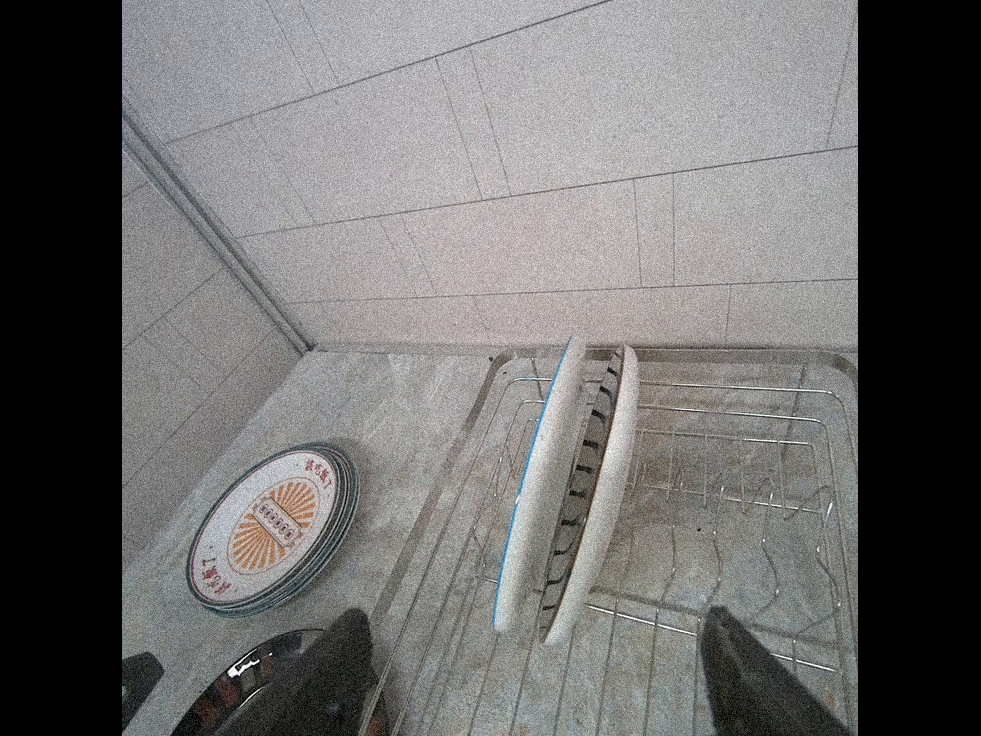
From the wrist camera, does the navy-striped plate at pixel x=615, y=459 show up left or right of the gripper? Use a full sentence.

Relative to the end effector, the navy-striped plate at pixel x=615, y=459 falls on the right.

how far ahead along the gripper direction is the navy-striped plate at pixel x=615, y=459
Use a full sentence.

The navy-striped plate at pixel x=615, y=459 lies ahead of the gripper tips, along the gripper axis, by 11.9 cm.

